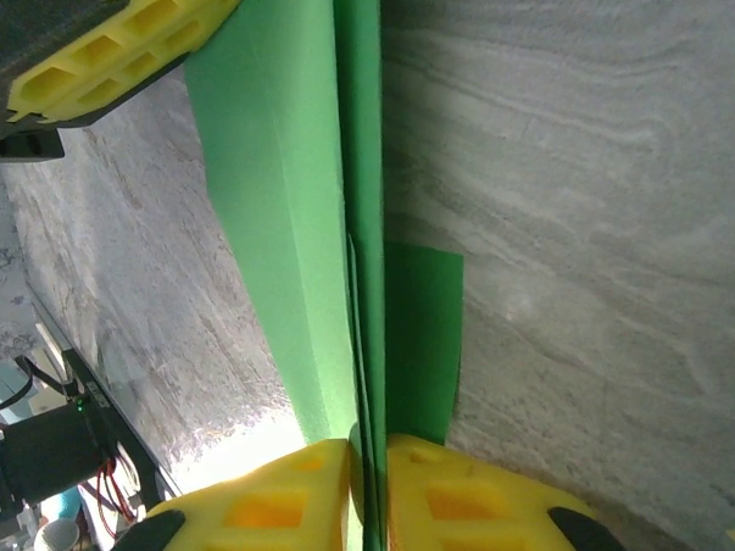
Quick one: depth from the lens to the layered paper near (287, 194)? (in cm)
12 cm.
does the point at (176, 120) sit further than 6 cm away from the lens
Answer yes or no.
Yes.
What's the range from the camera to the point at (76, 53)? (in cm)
9 cm.
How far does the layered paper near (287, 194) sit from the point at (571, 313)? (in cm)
7 cm.
